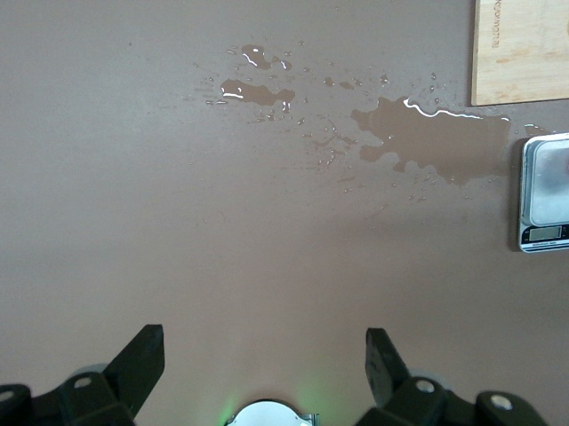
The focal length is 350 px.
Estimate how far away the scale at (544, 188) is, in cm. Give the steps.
Physical span ≈ 20.2 cm
Edges: (544, 136), (544, 250)
Span in pixels = 250 - 136 = 114 px
Distance = focal length · physical span / span in pixels = 350 · 20.2 / 114 = 62.0 cm
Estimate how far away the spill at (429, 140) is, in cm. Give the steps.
Physical span ≈ 25.2 cm
Edges: (359, 127), (502, 155)
Span in pixels = √((502 - 359)² + (155 - 127)²) = 146 px
Distance = focal length · physical span / span in pixels = 350 · 25.2 / 146 = 60.4 cm
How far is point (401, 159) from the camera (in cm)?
58.9
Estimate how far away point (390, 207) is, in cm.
60.9
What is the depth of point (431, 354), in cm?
68.1
